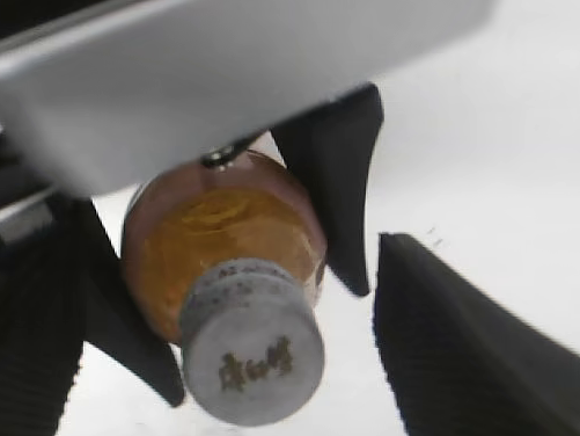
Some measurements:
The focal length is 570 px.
1. teleop here, will the grey cap at x=251, y=342 fit between the pads at 0.06 metres open? (Y/N)
Y.
2. Guess how far the grey cap at x=251, y=342 is from the lens. In metres, please. Roughly is fine.
0.11
3. what is distance of the bottle at x=226, y=246 to the camera
In metres, please. Roughly is fine.
0.14
